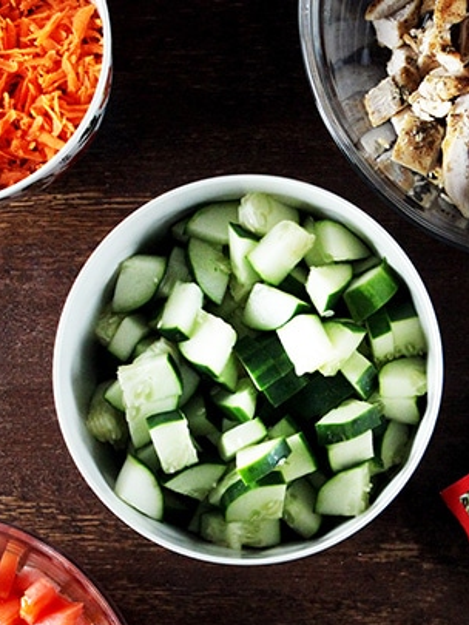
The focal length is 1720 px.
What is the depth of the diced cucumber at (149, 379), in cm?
58.0
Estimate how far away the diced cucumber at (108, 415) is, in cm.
59.3
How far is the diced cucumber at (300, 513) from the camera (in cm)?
59.4
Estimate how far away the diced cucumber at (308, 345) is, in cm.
57.7
